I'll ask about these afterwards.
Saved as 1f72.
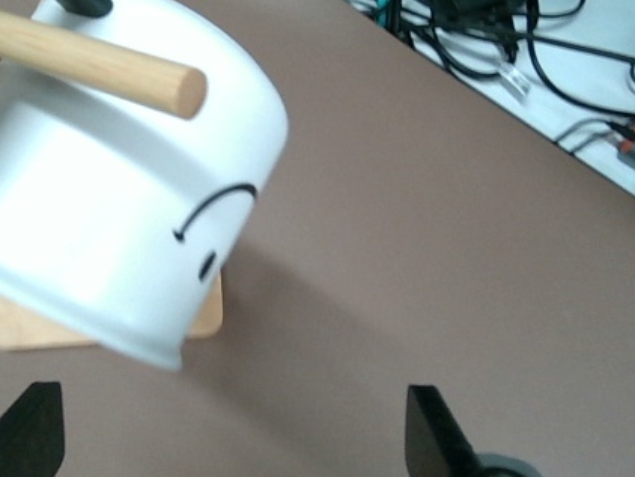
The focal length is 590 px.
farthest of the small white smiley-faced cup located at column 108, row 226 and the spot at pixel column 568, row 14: The spot at pixel column 568, row 14.
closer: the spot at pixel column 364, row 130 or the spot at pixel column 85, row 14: The spot at pixel column 85, row 14.
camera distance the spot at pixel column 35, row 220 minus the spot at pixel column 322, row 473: -10.8 in.
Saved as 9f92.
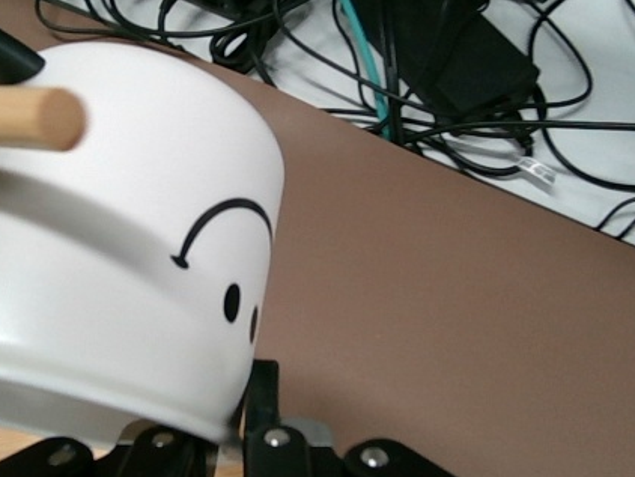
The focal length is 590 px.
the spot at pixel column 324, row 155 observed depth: 18.1 in.
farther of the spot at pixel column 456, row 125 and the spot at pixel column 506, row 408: The spot at pixel column 456, row 125.
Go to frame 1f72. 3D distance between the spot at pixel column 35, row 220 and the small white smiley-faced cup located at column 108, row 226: 0.7 in.
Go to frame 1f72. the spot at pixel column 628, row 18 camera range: 20.5 in.
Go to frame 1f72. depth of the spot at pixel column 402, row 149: 18.0 in.
